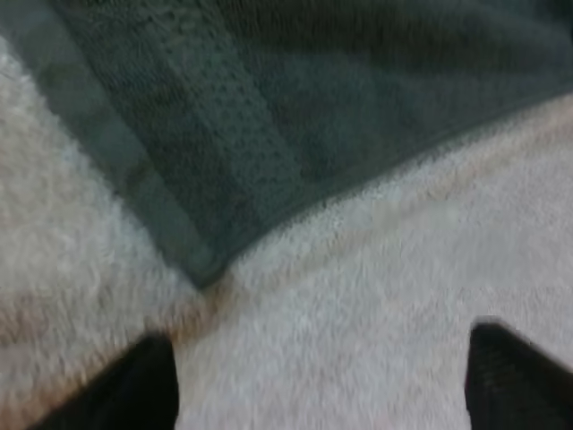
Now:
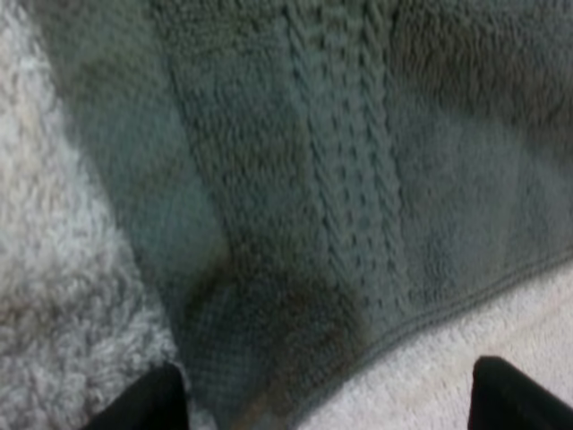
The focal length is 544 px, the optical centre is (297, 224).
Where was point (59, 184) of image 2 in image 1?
[45, 125]
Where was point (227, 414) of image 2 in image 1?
[181, 260]
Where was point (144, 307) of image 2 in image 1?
[108, 191]
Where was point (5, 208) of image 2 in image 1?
[20, 139]
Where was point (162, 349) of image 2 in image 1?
[126, 217]
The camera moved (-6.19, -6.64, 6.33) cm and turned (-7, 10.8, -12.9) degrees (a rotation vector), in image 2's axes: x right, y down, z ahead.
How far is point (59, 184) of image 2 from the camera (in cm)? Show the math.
Match in image 1: (45, 125)
Lens distortion: small
Without the rotation = (45, 125) rotated by (7, -10.8, 12.9) degrees = (-63, -37)
Parallax in y = -37 - 184 = -221 px
Pixels from centre = -37 - 224 = -261 px
Depth = (focal length * move down - pixels from centre * move ahead) / parallax = (544 * (-6.64) - (-261) * 6.33) / (-221) = (-3612.16 - (-1652.13)) / (-221) = -1960.03 / (-221) = 8.9 cm
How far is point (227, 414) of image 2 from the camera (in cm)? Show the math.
Match in image 1: (181, 260)
Lens distortion: small
Without the rotation = (181, 260) rotated by (7, -10.8, 12.9) degrees = (70, 153)
Parallax in y = 153 - 414 = -261 px
Pixels from centre = 153 - 224 = -71 px
Depth = (focal length * move down - pixels from centre * move ahead) / parallax = (544 * (-6.64) - (-71) * 6.33) / (-261) = (-3612.16 - (-449.43)) / (-261) = -3162.73 / (-261) = 12.1 cm
